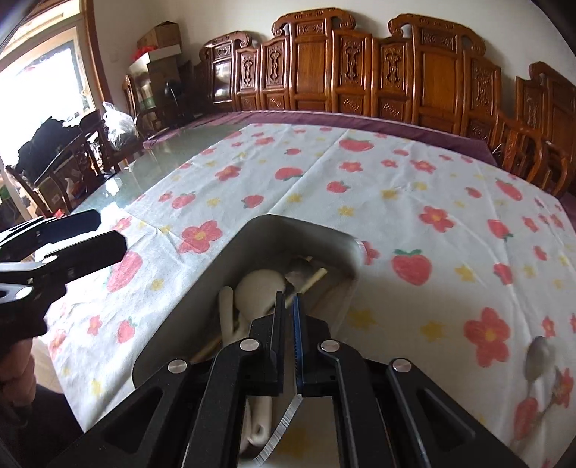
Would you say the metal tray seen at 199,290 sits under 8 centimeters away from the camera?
no
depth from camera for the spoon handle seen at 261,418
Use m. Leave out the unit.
0.131
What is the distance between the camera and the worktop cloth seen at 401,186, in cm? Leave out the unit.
34.5
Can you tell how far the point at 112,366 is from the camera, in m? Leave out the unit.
0.169
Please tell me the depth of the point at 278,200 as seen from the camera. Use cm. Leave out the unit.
34.9
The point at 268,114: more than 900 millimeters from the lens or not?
yes
